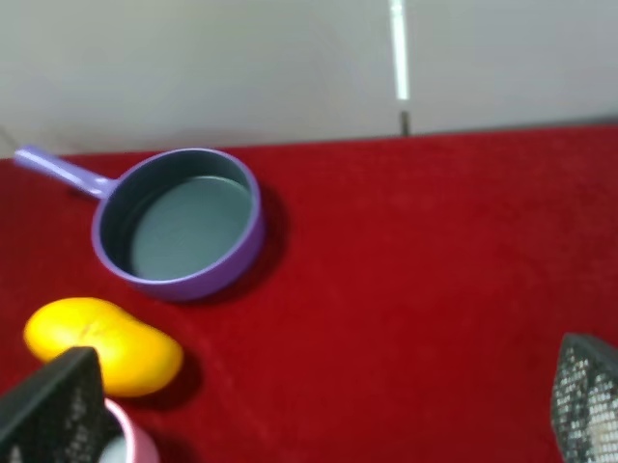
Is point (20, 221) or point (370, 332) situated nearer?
point (370, 332)

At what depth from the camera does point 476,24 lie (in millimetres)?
473

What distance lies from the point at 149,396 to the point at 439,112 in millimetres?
355

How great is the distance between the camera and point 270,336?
46.3 cm

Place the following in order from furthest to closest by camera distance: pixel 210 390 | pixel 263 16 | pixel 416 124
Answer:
pixel 416 124 → pixel 263 16 → pixel 210 390

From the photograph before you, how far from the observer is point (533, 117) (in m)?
0.552

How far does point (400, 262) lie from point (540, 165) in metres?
0.157

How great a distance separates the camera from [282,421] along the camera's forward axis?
42.4 centimetres

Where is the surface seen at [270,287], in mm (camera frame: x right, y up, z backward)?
(-34, -47, -489)

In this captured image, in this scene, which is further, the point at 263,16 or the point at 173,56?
the point at 173,56

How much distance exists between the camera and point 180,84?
0.543 m

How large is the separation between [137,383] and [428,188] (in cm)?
28.9

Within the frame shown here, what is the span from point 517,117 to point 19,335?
482mm

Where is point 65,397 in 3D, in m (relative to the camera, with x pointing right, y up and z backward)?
(-0.039, -0.026, -0.093)

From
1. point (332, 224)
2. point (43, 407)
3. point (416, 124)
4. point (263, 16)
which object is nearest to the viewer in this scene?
point (43, 407)

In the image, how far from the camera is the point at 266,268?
19.69 inches

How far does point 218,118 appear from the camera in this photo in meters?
0.576

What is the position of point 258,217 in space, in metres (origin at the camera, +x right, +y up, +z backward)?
(-0.045, 0.012, -0.494)

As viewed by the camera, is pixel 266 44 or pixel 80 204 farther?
pixel 80 204

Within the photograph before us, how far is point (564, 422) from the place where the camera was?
0.108m

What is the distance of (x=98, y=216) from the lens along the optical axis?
0.516 m

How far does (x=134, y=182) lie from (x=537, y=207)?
35.7 centimetres

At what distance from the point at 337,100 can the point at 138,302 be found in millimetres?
254
